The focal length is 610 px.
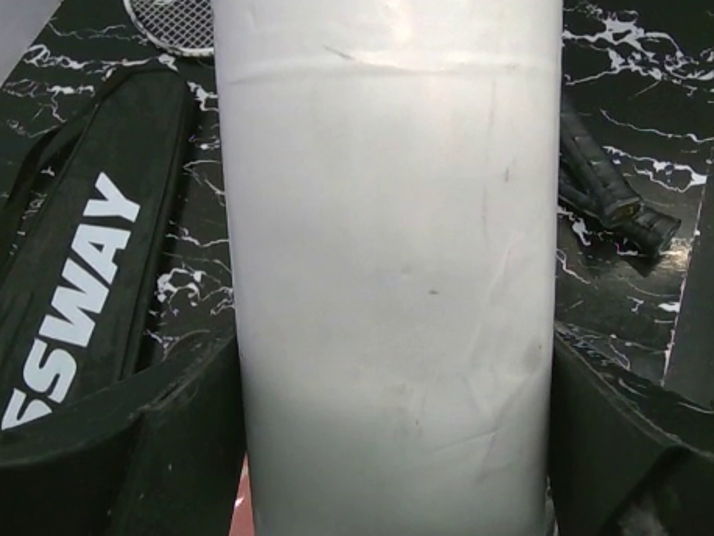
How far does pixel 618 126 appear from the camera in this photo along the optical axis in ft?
1.53

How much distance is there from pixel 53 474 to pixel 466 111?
2.78 inches

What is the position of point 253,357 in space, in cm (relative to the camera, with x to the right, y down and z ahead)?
(-1.9, 1.6, 11.2)

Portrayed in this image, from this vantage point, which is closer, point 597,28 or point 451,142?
point 451,142

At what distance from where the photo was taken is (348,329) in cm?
9.7

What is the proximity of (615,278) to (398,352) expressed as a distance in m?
0.37

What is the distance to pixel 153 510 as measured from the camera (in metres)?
0.09

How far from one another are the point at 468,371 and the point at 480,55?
1.96 inches

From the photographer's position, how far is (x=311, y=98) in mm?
90

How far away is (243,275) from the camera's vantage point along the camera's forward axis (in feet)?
0.36

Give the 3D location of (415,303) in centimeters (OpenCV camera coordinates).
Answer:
(0.9, 0.5, 9.5)

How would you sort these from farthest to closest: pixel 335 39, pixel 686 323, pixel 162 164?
pixel 162 164 > pixel 686 323 > pixel 335 39

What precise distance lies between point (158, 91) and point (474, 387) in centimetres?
56.6

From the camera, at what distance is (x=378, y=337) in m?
0.10

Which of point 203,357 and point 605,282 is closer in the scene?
point 203,357

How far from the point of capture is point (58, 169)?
1.978ft

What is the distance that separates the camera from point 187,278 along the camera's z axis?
20.22 inches

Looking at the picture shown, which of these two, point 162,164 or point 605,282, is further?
point 162,164

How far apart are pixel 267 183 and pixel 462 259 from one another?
0.109 ft

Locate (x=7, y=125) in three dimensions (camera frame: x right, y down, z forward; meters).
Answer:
(-0.362, -0.148, 0.650)

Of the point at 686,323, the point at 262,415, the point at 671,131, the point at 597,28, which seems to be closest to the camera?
the point at 262,415

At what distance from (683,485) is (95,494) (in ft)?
0.23

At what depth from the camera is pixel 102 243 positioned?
54.2 cm
